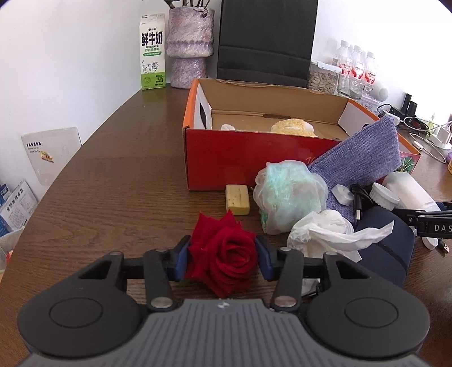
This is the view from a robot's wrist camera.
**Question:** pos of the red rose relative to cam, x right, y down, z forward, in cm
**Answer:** [-0.1, 3.8, 12.5]

